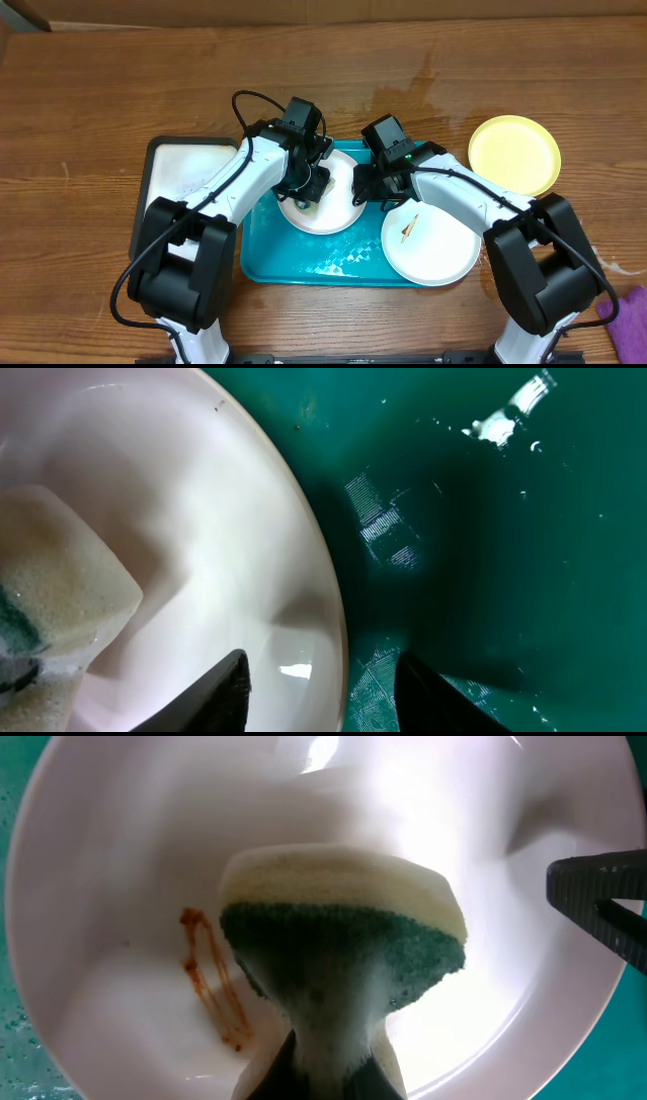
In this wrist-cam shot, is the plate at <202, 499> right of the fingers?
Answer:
no
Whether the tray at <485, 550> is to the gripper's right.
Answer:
yes
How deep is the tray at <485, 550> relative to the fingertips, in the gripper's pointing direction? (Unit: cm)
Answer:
Around 1.0 centimetres forward.
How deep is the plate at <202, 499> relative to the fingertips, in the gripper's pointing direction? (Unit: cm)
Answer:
Around 4.0 centimetres forward.
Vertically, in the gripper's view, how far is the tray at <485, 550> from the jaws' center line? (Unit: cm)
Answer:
Move 3.3 centimetres up.
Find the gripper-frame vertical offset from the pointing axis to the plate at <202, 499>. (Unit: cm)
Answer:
Offset is 3.9 centimetres up.
